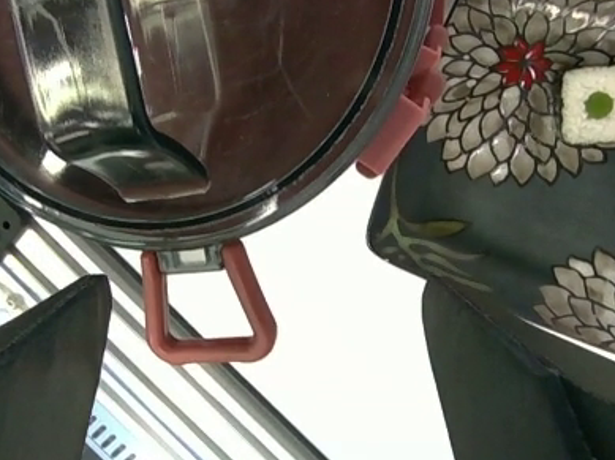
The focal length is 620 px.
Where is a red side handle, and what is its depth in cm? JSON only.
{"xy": [173, 350], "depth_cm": 16.5}
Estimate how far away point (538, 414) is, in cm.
8.6
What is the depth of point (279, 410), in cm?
45.4
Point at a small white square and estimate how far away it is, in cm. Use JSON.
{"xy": [601, 97], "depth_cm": 32.7}
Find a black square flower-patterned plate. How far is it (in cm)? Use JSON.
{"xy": [601, 244], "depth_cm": 36.5}
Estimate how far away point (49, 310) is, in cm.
11.9
